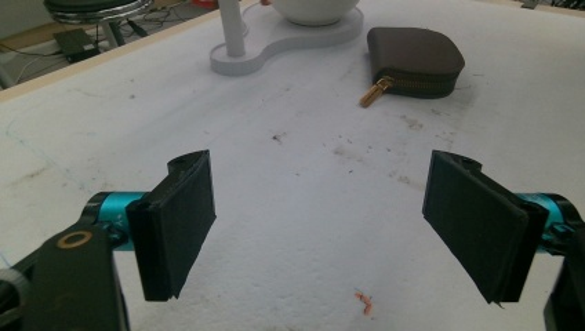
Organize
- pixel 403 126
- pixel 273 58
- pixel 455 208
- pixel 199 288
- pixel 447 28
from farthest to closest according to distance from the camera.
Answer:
pixel 447 28 > pixel 273 58 > pixel 403 126 > pixel 199 288 > pixel 455 208

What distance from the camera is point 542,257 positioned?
16.5 cm

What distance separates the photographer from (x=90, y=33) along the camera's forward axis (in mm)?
1940

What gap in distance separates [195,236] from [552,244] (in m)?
0.09

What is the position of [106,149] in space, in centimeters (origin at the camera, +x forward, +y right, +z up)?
(23.4, -14.6, 1.3)

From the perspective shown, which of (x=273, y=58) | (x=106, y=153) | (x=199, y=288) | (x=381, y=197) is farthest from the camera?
(x=273, y=58)

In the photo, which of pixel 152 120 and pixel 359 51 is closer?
pixel 152 120

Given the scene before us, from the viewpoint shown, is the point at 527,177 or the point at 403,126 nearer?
the point at 527,177

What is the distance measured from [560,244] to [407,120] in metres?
0.20

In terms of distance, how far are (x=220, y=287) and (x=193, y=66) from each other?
263 millimetres

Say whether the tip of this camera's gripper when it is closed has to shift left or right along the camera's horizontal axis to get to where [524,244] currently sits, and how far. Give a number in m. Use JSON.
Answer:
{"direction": "right", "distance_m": 0.043}

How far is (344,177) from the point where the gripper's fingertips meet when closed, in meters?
0.10

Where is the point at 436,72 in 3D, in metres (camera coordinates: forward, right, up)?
(0.267, 0.129, 0.084)

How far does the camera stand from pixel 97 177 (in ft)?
0.69

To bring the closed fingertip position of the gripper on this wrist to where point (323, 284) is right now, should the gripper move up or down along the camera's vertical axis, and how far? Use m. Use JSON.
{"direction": "down", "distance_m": 0.054}

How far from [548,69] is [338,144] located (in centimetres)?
27.9

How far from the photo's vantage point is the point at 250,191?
0.20 m

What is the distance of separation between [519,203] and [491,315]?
0.350ft

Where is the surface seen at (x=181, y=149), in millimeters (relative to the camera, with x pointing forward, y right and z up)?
(233, -87, 12)

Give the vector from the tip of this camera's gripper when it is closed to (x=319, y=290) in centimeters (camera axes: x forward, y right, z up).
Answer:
(3.9, 0.4, -5.6)

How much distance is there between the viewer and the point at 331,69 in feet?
1.08

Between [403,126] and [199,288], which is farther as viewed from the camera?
[403,126]

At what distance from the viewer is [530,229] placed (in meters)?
0.07

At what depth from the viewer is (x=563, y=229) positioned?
7.3cm

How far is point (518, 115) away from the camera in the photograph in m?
0.27

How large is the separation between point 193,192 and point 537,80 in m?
0.37

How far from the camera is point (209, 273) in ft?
0.52
